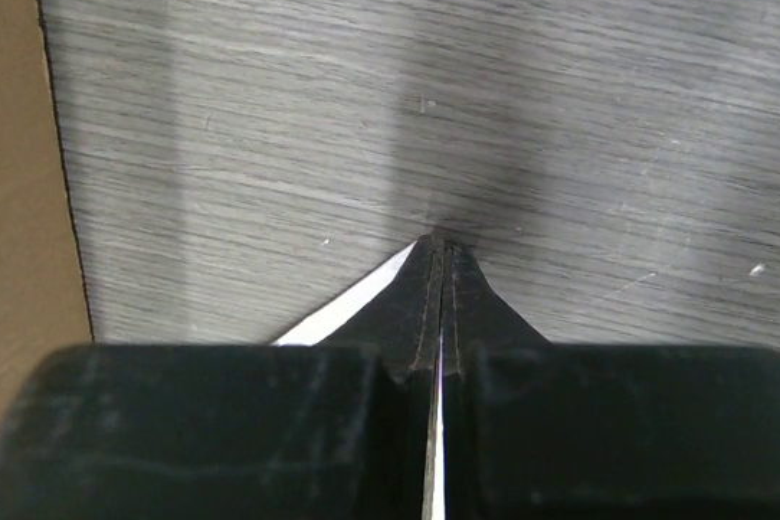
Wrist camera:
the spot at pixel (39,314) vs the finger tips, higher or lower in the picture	lower
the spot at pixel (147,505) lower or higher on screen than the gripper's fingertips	lower
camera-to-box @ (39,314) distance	6 inches
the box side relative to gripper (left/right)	left
